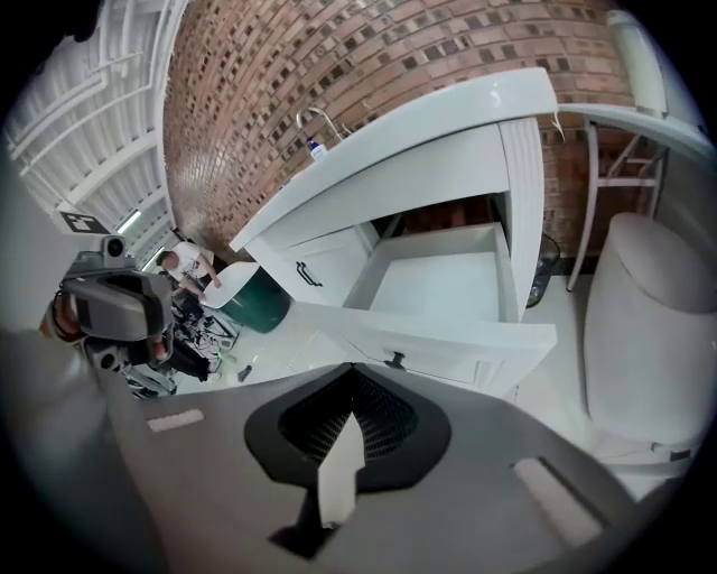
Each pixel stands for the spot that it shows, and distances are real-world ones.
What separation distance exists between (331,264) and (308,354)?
2.544 feet

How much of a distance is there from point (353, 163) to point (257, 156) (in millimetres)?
1129

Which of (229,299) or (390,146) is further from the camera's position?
(229,299)

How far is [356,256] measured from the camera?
0.438 meters

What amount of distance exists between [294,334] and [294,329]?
0.212 ft

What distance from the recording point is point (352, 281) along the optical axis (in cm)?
53.4

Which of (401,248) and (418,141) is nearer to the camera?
(418,141)

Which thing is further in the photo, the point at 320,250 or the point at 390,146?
the point at 320,250

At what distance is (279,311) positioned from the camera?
1464 mm

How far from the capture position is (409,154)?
0.210 metres

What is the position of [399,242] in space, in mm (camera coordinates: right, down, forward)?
(95, -83, 374)

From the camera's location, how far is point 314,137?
2.298 feet

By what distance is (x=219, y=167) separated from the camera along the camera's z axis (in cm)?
105.0

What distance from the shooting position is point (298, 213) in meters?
0.408

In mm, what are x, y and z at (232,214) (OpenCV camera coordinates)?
(-1304, -673, 1468)

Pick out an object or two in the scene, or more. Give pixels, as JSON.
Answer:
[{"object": "drawer", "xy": [443, 280]}]

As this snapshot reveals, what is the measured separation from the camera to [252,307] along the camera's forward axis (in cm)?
128.6

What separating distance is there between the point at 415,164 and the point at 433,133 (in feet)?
0.210
